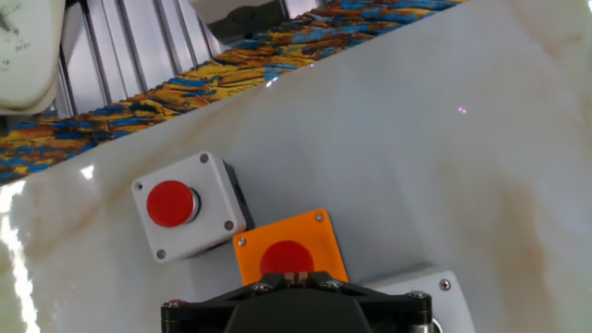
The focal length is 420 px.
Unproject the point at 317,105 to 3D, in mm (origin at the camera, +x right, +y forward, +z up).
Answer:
(17, 405, 65)

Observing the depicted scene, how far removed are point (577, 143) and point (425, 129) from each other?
0.426 feet

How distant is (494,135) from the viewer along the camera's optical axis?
1.245 feet

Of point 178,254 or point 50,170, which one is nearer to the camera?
point 178,254

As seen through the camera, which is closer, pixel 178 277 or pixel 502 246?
pixel 502 246

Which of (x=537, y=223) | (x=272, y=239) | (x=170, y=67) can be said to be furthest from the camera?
(x=170, y=67)

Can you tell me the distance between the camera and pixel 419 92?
1.291ft

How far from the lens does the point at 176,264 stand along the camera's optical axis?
0.404 m

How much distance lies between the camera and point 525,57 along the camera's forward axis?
1.260ft

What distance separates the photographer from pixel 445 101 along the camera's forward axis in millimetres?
389

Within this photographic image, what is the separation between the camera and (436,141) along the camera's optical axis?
0.386 meters

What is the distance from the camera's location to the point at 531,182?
370 millimetres

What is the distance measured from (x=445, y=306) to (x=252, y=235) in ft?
0.498

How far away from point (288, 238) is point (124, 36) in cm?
29.1

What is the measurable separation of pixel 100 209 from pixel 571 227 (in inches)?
17.28

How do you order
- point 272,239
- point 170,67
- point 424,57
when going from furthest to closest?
point 170,67 → point 424,57 → point 272,239

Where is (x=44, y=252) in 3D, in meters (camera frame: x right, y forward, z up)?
(-0.258, 0.424, -0.081)

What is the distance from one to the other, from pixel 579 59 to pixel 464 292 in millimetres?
234

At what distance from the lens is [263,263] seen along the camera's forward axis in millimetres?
305

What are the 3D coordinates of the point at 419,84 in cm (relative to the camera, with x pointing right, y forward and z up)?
(11.3, 39.5, 8.3)

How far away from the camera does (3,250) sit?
43.0 cm

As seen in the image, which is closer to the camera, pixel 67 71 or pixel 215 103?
pixel 215 103

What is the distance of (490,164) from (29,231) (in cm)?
45.7
